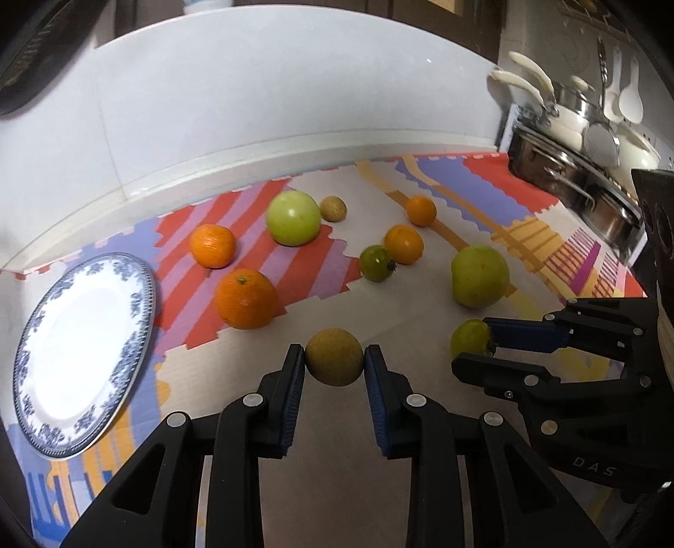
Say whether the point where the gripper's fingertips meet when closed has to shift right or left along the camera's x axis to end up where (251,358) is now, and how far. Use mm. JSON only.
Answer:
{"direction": "left", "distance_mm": 53}

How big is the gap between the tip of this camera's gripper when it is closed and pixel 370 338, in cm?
4.7

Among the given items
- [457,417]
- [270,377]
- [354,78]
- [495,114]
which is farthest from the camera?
[495,114]

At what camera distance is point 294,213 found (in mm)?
210

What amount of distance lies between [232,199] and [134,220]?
0.130 m

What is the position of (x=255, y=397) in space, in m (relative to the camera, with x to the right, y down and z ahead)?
(-0.027, 0.038, 0.080)

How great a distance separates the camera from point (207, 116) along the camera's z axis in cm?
22.0

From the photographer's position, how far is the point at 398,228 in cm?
21.2

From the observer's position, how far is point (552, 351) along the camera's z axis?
107mm

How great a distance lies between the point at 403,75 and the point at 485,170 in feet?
0.828

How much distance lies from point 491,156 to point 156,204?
614 millimetres

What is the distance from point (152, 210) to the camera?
24.5 cm

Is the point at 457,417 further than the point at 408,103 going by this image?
No

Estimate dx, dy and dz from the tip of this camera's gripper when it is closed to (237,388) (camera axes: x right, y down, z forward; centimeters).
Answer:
(-5.9, 2.7, 1.1)

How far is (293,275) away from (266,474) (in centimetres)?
14.7

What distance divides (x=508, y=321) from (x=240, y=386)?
0.168 metres

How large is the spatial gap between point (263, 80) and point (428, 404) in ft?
1.078

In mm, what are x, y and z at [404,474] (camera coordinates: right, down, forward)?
(38, 102, 110)

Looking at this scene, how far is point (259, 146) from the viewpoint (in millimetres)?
278

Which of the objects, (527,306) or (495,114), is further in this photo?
(495,114)

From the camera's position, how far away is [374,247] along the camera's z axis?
0.643 ft

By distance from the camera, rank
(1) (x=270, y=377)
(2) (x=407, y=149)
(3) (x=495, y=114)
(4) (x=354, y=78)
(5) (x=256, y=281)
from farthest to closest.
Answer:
1. (3) (x=495, y=114)
2. (2) (x=407, y=149)
3. (4) (x=354, y=78)
4. (5) (x=256, y=281)
5. (1) (x=270, y=377)

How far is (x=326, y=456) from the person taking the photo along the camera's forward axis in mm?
118

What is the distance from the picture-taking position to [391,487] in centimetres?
10.5

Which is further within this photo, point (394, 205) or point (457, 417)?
point (394, 205)

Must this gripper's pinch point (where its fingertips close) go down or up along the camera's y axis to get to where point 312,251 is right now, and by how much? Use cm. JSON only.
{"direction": "up", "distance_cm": 6.7}

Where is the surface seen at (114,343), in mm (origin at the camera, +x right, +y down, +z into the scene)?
(-172, 44, 145)
